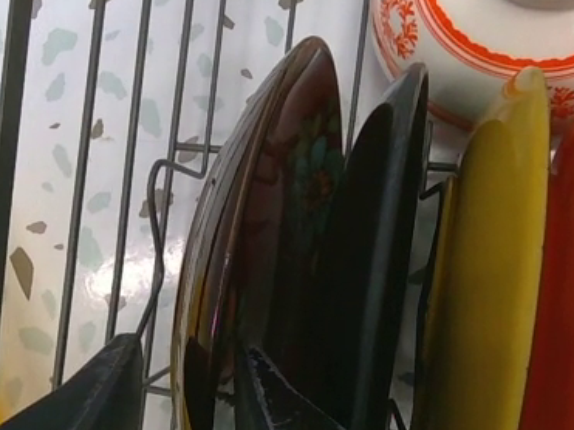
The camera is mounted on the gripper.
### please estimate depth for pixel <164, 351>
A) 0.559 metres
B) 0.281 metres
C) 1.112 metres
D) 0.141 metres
B

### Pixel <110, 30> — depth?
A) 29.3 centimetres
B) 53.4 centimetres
A

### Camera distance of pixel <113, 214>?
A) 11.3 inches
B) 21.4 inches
A

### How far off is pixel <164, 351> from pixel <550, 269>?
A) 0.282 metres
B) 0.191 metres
B

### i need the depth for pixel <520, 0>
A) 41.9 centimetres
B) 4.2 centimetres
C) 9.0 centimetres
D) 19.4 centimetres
D

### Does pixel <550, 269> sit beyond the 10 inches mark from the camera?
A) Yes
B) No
B

